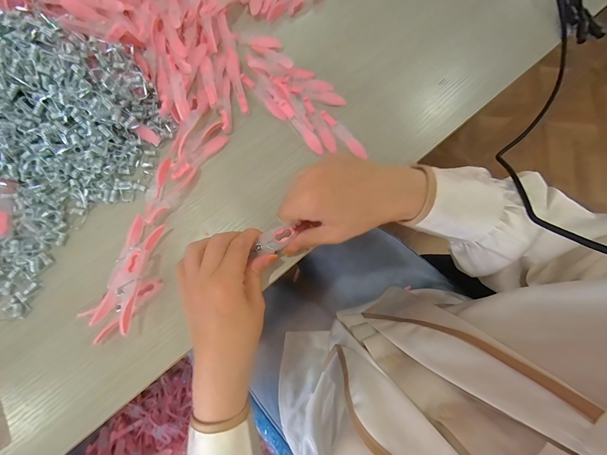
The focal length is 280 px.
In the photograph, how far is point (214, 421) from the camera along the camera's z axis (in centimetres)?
23.2

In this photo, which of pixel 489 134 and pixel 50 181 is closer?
pixel 50 181

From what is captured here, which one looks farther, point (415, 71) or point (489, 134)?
point (489, 134)

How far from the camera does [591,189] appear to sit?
1152 millimetres

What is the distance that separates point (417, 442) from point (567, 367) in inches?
4.22

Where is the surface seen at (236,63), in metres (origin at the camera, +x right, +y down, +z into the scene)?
(-0.083, -0.203, 0.352)

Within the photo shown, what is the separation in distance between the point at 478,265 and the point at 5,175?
20.41 inches

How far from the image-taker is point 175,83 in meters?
0.324

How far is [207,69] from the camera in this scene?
1.128ft

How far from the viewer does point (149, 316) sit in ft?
0.953

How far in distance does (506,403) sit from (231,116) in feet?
1.182

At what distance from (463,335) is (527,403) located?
74 millimetres

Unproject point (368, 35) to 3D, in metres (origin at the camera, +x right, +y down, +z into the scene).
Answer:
(0.125, -0.369, 0.548)

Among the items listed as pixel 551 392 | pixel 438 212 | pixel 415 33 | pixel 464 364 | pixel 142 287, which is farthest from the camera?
pixel 415 33

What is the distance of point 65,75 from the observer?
29.9cm

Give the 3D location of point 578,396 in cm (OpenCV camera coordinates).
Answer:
(14.9, 9.2, 15.4)

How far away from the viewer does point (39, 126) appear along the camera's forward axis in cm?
30.4

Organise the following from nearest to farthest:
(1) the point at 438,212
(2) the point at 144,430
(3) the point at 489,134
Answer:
(1) the point at 438,212
(2) the point at 144,430
(3) the point at 489,134

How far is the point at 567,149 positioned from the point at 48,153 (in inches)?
62.11

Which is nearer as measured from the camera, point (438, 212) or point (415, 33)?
point (438, 212)

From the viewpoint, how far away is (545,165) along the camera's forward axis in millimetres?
1174

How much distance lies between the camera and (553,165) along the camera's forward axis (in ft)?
3.834

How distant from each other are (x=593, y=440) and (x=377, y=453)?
12.6 cm
